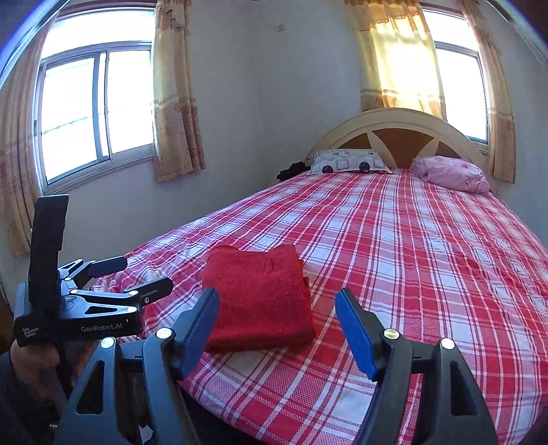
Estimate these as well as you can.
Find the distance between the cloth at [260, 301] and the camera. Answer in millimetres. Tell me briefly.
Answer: Roughly 322 mm from the viewpoint.
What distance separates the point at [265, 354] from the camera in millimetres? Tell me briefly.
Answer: Depth: 281 mm.
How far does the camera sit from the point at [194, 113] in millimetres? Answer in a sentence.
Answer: Its depth is about 1325 mm.
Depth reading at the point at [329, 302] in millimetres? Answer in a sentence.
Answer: That's 369 mm.
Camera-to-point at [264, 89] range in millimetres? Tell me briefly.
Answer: Somewhere near 1975 mm.
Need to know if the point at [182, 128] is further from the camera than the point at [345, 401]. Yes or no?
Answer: Yes.
